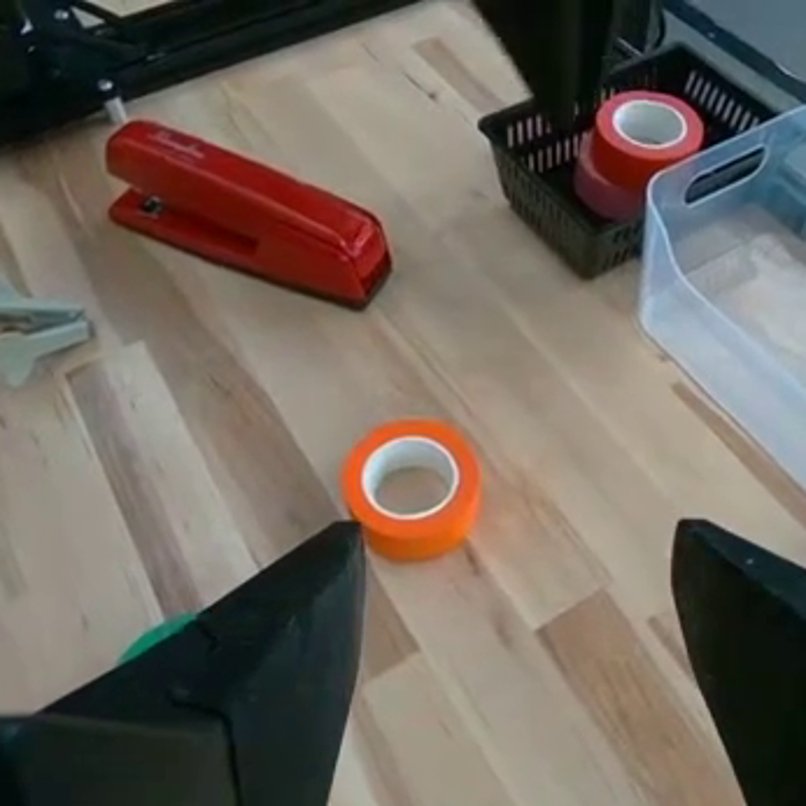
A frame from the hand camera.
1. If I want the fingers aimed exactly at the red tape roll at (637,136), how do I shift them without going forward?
right by 95 millimeters, up by 57 millimeters
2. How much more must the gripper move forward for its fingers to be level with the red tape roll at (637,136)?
385 millimeters
